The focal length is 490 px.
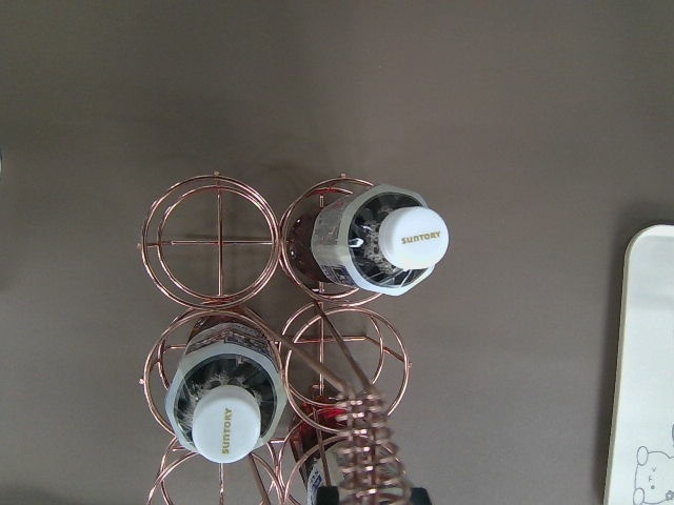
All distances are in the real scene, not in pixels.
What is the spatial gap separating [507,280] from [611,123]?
0.603 ft

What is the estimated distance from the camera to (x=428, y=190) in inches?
17.94

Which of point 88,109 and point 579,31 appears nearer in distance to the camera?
point 88,109

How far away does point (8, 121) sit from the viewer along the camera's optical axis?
41.6 cm

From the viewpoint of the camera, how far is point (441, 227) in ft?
0.788

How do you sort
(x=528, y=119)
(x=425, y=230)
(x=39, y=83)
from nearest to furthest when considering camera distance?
(x=425, y=230), (x=39, y=83), (x=528, y=119)

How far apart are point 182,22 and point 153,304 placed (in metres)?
0.250

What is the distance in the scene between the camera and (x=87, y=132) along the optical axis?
1.389ft

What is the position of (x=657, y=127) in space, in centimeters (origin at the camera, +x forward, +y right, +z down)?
(47.8, 31.4, -12.5)

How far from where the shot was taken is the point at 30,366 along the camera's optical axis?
1.386 ft

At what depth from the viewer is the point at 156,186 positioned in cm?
43.1

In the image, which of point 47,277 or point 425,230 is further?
point 47,277

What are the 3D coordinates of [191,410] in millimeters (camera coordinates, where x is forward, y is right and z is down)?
(244, -73, 78)

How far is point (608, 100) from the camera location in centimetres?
47.2

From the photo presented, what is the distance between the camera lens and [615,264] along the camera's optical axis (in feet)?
1.562

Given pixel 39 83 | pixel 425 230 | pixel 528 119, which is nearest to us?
pixel 425 230

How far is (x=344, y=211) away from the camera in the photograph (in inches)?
11.02

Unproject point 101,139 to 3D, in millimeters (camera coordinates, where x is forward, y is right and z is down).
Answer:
(425, -205, -101)

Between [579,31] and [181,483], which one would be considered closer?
[181,483]

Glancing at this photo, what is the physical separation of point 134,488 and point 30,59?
15.15 inches

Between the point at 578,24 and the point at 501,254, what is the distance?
233 mm

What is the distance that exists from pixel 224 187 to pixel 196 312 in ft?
0.370

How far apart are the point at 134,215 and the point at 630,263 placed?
0.460 meters
